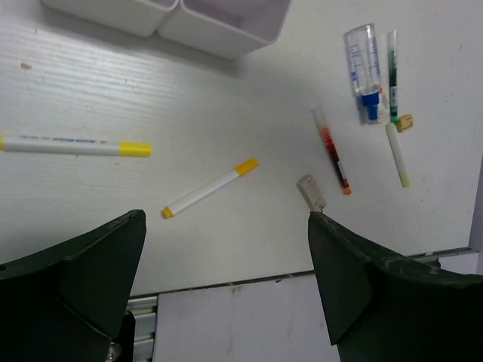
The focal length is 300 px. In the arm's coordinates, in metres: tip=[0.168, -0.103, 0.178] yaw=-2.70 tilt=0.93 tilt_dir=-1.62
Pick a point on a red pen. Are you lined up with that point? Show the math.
Red pen: at (319, 117)
Going straight down, the gripper lands at: (139, 186)
Error right in the image ≈ 0.235 m
Error up in the image ≈ 0.081 m
Image right, in the arm's axes = (cos(yaw), sin(yaw)) = (cos(-2.70), sin(-2.70)) = (-0.904, -0.427)
Image up, in the arm's axes = (-sin(yaw), cos(yaw)) = (0.427, -0.904)
Move = error right * image right + error up * image up = 0.235 * (-0.904, -0.427) + 0.081 * (0.427, -0.904) = (-0.178, -0.174) m
Goal = tip + move = (0.168, -0.103) + (-0.178, -0.174) = (-0.010, -0.277) m
Distance to move = sqrt((-0.178)^2 + (-0.174)^2) = 0.249 m
Lined up (within 0.02 m)? 0.249 >= 0.02, so no
